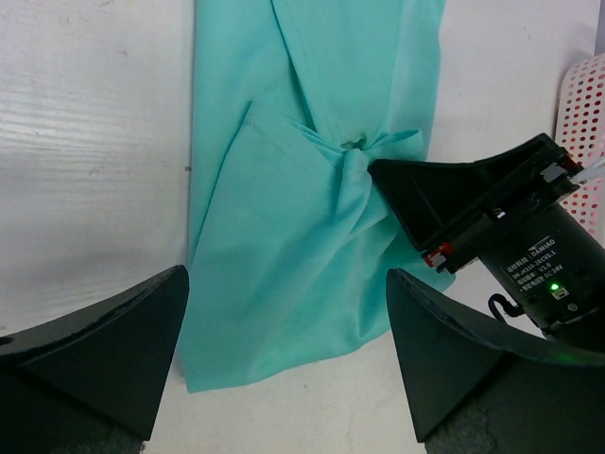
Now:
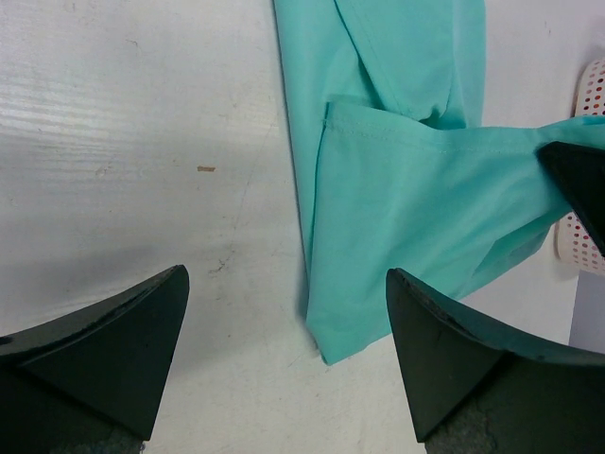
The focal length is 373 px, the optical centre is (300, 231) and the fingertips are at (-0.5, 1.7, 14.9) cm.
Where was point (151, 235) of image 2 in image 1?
[140, 233]
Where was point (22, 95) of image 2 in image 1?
[20, 101]
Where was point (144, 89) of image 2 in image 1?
[133, 95]
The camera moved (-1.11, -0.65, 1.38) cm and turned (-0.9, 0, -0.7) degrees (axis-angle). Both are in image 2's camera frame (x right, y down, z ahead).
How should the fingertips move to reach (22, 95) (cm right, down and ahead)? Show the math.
In image 1: (20, 101)
Lens distortion: small
With the camera's turn undone = (20, 101) rotated by (0.9, 0, 0.7) degrees = (20, 91)
Disparity in y = 91 - 95 = -4 px, too small to triangulate
Depth ~ 15.3 cm
Right of the camera ~ -11.6 cm
Down from the camera ~ -5.7 cm
From the fingertips = (right, down, depth) - fingertips = (-11.6, -5.7, 15.3) - (-0.5, 1.7, 14.9) = (-11.1, -7.4, 0.4) cm
Would closing now pinch that exact spot? no
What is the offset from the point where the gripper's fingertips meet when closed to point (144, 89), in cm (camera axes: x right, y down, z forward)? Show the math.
In image 1: (133, 95)
Lens distortion: small
With the camera's turn undone = (133, 95) rotated by (0.9, 0, 0.7) degrees = (134, 86)
Disparity in x = 134 - 144 = -10 px
Pixels from centre = 134 - 300 = -166 px
Depth = (focal length * move right - pixels from centre * move ahead) / disparity = (373 * (-1.11) - (-166) * 1.38) / (-10) = (-414.03 - (-229.08)) / (-10) = -184.95 / (-10) = 18.5 cm
Right of the camera = (x - centre x) * depth / focal length = (144 - 300) * 18.5 / 373 = -7.7 cm
Down from the camera = (y - centre y) * depth / focal length = (89 - 231) * 18.5 / 373 = -7.0 cm
From the fingertips = (right, down, depth) - fingertips = (-7.7, -7.0, 18.5) - (-0.5, 1.7, 14.9) = (-7.2, -8.7, 3.6) cm
Would closing now pinch that exact spot? no
